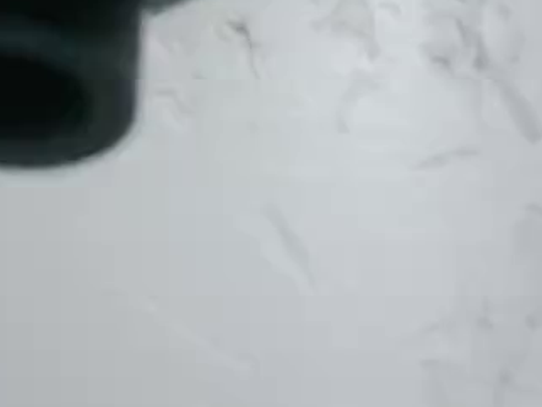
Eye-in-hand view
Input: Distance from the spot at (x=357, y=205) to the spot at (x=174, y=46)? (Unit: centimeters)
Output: 6.6cm.
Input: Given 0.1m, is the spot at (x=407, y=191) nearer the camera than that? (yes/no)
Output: No.
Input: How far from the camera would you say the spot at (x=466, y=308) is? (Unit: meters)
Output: 0.225m.
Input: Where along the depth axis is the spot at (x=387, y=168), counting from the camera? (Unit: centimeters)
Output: 21.3cm.
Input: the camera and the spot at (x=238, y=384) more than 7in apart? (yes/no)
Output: Yes.
